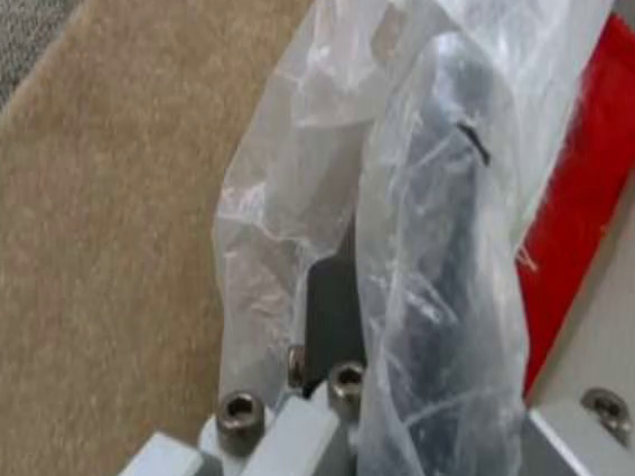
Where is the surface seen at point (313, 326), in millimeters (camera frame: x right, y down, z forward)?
(-1, 15, 123)

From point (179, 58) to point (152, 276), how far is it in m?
0.132

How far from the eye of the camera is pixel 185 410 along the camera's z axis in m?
0.338

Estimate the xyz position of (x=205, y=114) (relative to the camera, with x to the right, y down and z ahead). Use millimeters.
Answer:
(-82, -68, 408)

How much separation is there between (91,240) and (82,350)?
0.178 ft

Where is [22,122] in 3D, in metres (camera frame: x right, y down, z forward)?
(-0.192, -0.056, 0.361)

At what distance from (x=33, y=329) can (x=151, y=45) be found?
0.582 feet

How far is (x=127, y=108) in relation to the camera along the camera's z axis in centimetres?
38.9

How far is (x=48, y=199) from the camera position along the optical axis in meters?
0.352

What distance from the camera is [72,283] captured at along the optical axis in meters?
0.341

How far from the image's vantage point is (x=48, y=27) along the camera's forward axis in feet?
1.299

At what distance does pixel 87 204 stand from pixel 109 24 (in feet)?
0.366

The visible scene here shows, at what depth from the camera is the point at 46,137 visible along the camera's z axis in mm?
364

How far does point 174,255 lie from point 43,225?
0.265 feet

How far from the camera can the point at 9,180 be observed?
0.348 metres

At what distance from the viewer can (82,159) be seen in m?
0.368

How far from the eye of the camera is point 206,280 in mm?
367

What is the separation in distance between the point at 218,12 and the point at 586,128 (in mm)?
336
